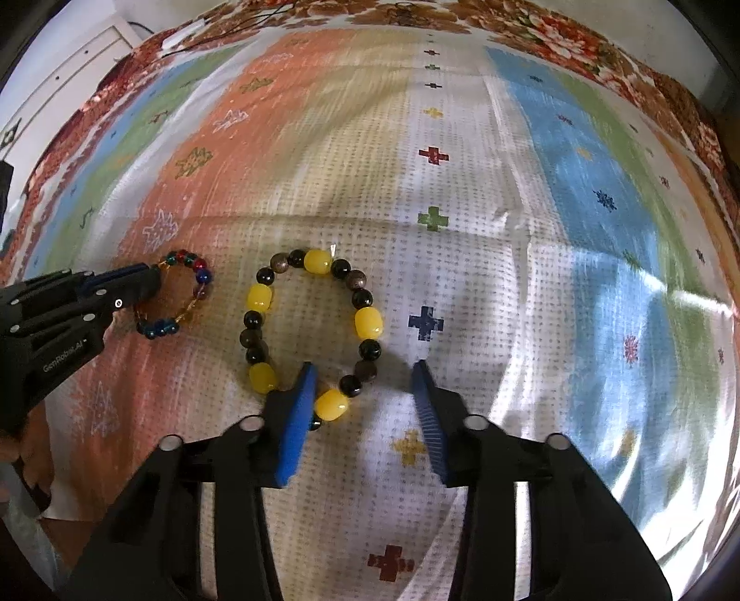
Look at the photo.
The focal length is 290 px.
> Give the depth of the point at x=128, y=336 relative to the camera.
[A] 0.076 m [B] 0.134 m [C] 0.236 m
B
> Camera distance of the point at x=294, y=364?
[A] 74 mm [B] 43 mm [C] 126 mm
C
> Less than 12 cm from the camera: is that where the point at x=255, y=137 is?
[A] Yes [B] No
B
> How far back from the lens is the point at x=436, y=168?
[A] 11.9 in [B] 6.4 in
B
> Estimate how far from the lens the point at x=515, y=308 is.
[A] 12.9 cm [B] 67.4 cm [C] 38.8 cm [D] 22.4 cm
A
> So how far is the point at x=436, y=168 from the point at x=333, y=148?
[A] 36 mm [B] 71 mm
B
